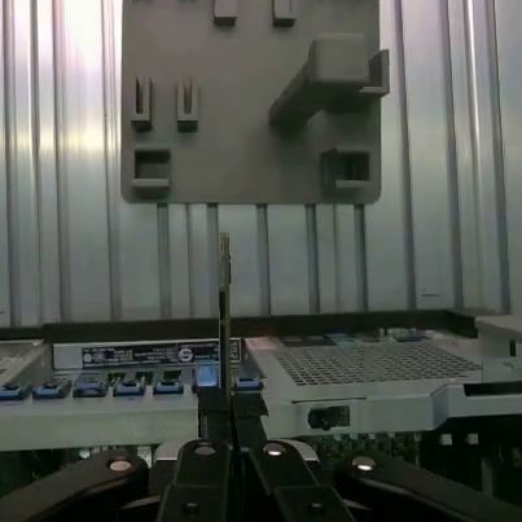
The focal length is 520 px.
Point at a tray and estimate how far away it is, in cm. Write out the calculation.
Position in the image: (244, 95)
Edge pixels: (122, 64), (389, 64)
Size in pixels = 389 - 122 = 267 px
True size ≈ 20.3 cm
Distance = focal length × true size / size in pixels = 520 × 20.3 / 267 = 39.5 cm
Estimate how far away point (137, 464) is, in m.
0.107
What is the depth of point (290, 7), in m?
0.401
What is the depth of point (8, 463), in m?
0.299
